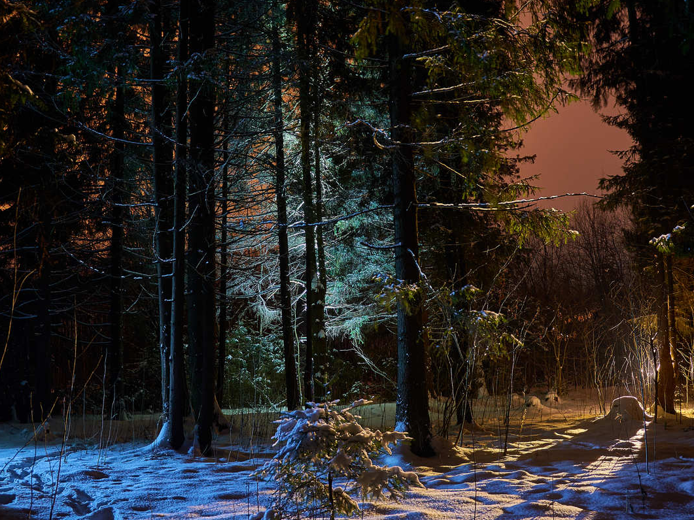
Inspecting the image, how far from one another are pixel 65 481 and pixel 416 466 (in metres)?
4.05

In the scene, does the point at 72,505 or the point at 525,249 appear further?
the point at 525,249

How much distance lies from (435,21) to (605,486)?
5.51 meters

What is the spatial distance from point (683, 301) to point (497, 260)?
3.78 metres

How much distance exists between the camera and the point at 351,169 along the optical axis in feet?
42.1

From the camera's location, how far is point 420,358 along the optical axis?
803 centimetres

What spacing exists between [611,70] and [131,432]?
39.8 ft

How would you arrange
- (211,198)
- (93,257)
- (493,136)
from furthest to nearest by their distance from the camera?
1. (93,257)
2. (211,198)
3. (493,136)

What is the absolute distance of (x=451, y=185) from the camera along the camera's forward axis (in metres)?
11.7

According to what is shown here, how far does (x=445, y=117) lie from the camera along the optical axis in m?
10.2

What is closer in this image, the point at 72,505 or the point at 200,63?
the point at 72,505

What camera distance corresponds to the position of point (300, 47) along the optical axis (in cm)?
956

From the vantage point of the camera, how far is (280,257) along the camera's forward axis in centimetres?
1178

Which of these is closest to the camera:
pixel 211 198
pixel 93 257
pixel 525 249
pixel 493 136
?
pixel 493 136

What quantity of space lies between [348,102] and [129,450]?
7.53 meters

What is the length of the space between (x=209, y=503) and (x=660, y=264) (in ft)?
30.8

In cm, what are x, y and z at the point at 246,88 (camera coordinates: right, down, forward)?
(-206, -351, 1196)

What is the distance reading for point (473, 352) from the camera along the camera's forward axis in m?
8.19

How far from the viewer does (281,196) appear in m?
11.6

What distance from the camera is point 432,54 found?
8.56 metres

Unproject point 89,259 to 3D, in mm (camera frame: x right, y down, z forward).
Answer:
(-7126, -35, 16318)

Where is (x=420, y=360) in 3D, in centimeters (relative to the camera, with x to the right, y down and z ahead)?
(97, 133, 801)

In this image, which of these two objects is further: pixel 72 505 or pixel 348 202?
pixel 348 202
